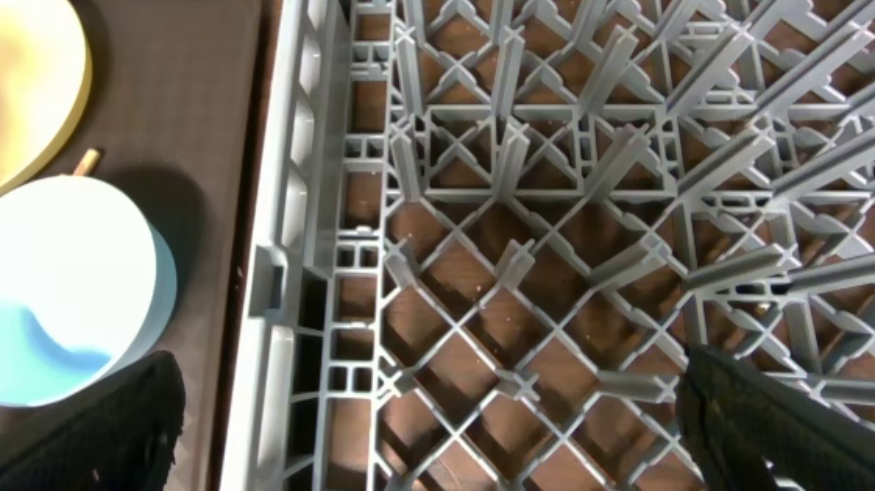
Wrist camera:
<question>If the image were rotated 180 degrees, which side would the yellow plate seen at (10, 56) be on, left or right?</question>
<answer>Right</answer>
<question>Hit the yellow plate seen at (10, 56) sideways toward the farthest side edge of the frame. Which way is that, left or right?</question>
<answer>Right</answer>
